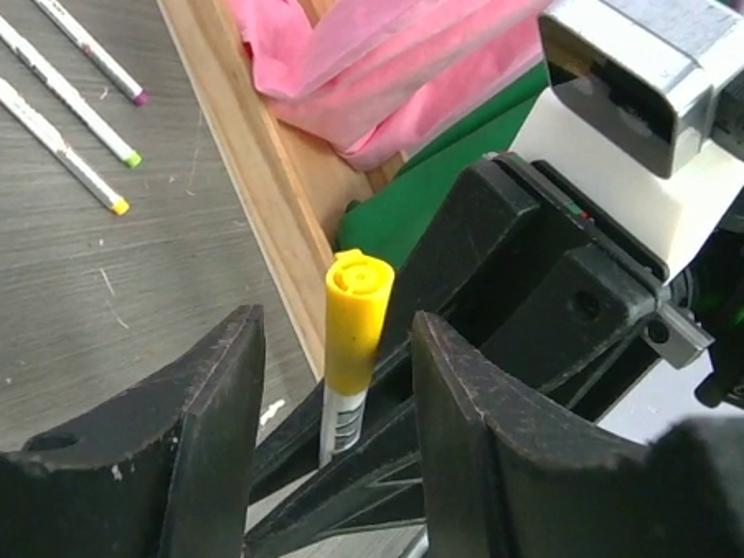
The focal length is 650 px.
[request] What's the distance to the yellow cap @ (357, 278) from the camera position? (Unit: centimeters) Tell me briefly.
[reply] The depth is 12.0 centimetres.
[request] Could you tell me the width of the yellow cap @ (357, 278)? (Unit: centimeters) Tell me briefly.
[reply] Roughly 1.1 centimetres.
